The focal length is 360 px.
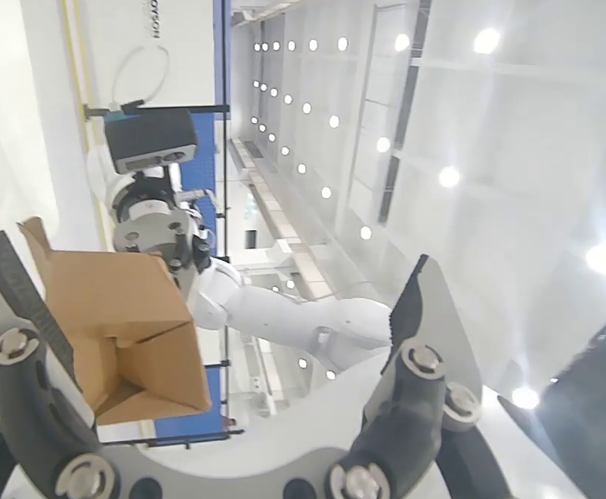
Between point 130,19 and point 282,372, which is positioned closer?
point 130,19

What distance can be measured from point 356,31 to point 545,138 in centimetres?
399.3

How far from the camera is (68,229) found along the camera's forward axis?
2236 mm

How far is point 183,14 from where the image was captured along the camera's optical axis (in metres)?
2.411

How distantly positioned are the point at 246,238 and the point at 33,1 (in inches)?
250.55

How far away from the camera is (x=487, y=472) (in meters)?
0.078

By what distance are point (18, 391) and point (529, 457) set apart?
0.449 m

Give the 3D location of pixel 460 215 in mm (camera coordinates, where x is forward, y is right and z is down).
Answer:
(5397, 2125, -468)

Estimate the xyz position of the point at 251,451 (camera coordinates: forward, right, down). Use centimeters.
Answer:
(41.8, -5.9, 23.5)

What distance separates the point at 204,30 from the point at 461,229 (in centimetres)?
425.7

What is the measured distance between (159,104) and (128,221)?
9.005 ft

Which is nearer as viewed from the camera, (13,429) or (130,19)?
(13,429)

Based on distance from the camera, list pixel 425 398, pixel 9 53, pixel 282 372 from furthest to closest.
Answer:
pixel 282 372 → pixel 9 53 → pixel 425 398

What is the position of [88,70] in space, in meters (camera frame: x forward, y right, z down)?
(2.375, -1.562, -1.337)

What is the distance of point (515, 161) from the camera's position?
469.1cm

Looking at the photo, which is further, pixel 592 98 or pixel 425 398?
pixel 592 98

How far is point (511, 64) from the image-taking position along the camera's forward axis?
4.580m

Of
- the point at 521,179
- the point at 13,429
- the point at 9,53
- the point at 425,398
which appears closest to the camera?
the point at 13,429

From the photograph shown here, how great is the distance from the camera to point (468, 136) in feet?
17.057

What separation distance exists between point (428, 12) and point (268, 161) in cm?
461.4

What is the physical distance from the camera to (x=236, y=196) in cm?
807.5

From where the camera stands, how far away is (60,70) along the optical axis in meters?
2.226

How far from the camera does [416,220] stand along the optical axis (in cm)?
608.9
